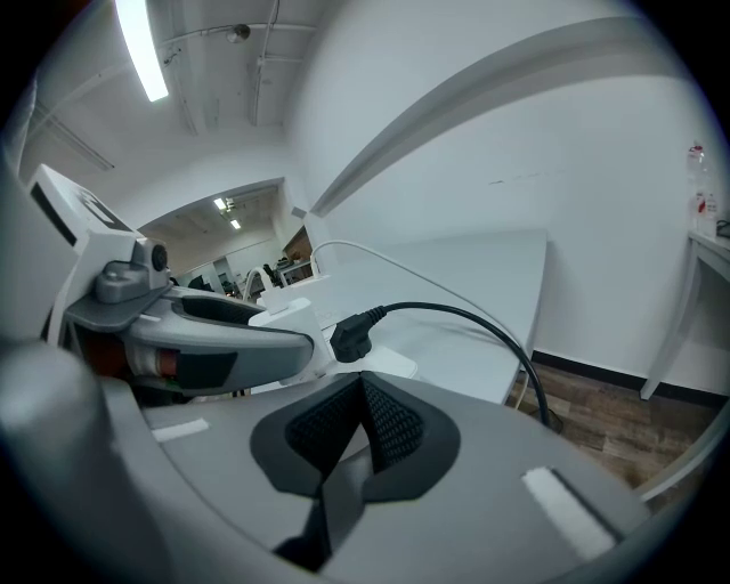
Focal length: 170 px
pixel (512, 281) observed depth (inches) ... 9.6
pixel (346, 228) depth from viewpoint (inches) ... 80.0
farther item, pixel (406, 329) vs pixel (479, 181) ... pixel (479, 181)
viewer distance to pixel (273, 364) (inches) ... 3.4
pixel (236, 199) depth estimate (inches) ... 141.8
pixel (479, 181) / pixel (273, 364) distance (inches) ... 41.4
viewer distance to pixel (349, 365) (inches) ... 5.6
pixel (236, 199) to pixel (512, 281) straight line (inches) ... 217.6
